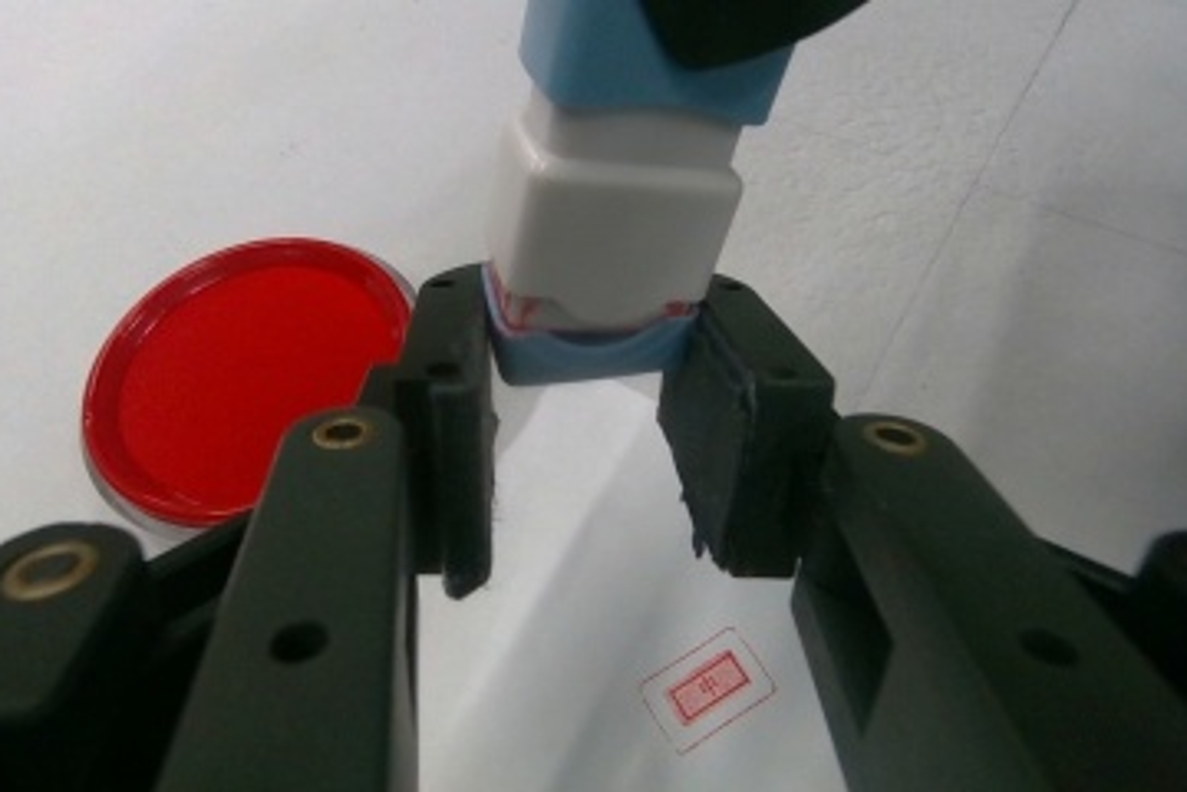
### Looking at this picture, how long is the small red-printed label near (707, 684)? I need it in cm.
2.3 centimetres.

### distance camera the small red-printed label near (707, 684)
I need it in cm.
13.1 centimetres.

